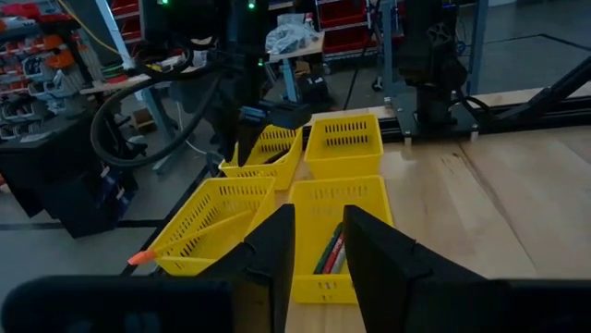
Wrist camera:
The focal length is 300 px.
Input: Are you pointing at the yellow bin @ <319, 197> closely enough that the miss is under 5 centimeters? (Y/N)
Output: N.
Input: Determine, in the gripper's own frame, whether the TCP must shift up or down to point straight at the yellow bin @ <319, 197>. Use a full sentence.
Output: For pointing at the yellow bin @ <319, 197>, the required vertical shift in the tool frame is down.
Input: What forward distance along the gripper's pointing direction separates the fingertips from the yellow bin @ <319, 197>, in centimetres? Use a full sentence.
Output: The approach depth from the fingertips to the yellow bin @ <319, 197> is about 25.4 centimeters.
